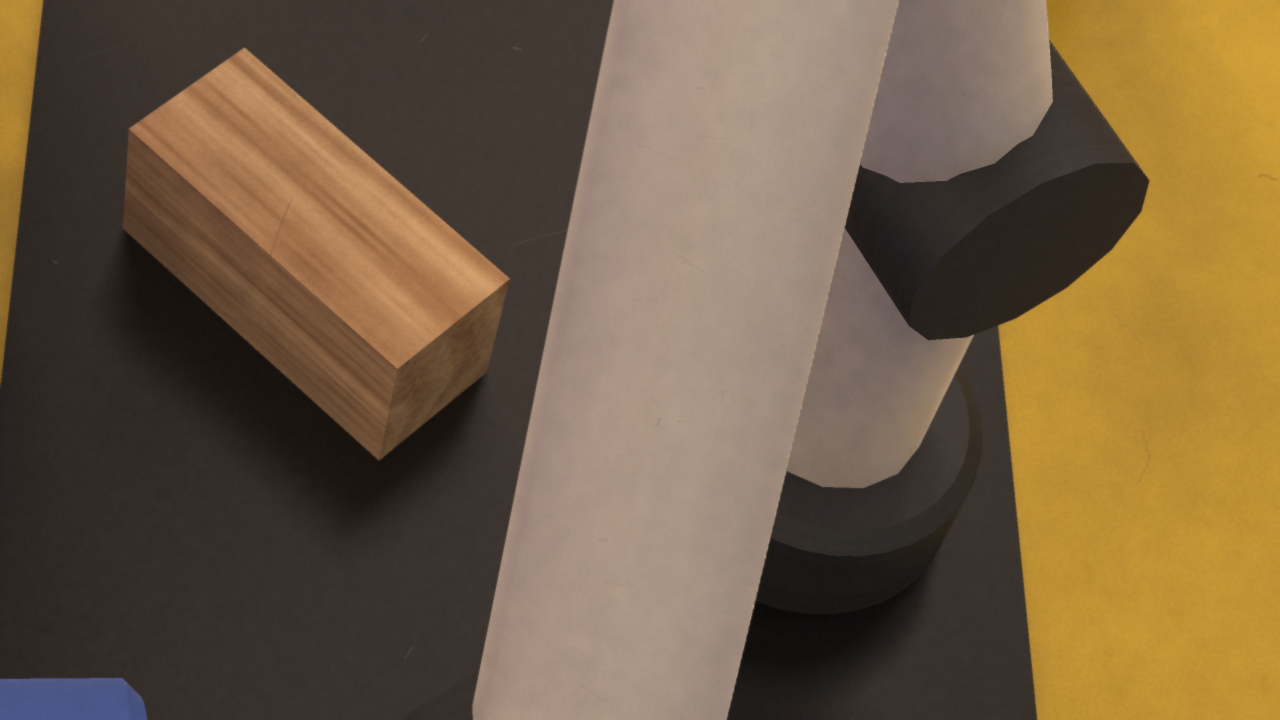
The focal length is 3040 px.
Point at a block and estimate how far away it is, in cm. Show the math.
Position in the image: (311, 251)
Edges: (156, 109), (465, 389)
Size in pixels = √((465 − 156)² + (389 − 109)²) = 417 px
Actual size ≈ 9.4 cm
Distance from the camera = focal length × actual size ÷ size in pixels = 3040 × 9.4 ÷ 417 = 68.5 cm
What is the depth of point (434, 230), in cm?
67.6
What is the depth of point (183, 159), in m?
0.68
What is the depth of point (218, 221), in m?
0.67
